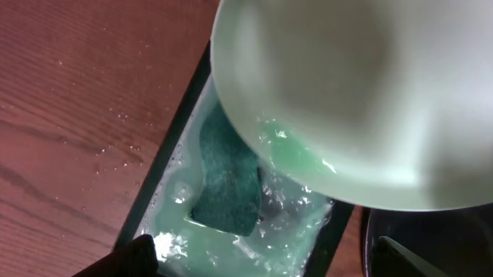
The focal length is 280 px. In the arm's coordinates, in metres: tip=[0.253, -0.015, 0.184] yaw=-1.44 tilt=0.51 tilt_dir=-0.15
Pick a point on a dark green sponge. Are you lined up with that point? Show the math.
Dark green sponge: pixel (230, 183)
Spot straight below the gripper: (233, 192)
Error right in the image: about -0.004 m
Error up in the image: about 0.009 m
Image right, in the arm's axes = (cos(yaw), sin(yaw)) = (cos(-1.44), sin(-1.44)) = (0.130, -0.991)
Image up, in the arm's axes = (-sin(yaw), cos(yaw)) = (0.991, 0.130)
Move = error right * image right + error up * image up = -0.004 * (0.130, -0.991) + 0.009 * (0.991, 0.130) = (0.008, 0.005) m
Target = tip + move = (0.253, -0.015) + (0.008, 0.005) = (0.261, -0.010) m
Distance to move = sqrt(0.008^2 + 0.005^2) = 0.009 m
Lined up (within 0.02 m)? 0.009 < 0.02, so yes
